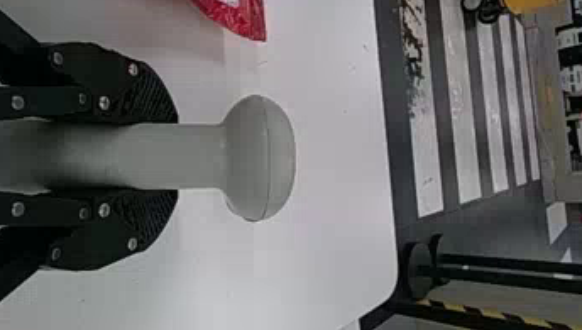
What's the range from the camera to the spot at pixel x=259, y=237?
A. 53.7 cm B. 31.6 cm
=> B
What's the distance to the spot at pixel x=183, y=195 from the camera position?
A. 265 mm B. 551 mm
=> A
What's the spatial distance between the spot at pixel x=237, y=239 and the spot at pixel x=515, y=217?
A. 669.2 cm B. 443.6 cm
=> B
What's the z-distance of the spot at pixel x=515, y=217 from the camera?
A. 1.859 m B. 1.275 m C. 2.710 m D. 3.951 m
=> D
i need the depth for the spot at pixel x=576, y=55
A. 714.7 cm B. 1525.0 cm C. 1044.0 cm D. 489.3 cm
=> A
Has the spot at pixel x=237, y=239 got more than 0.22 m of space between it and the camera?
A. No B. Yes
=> B
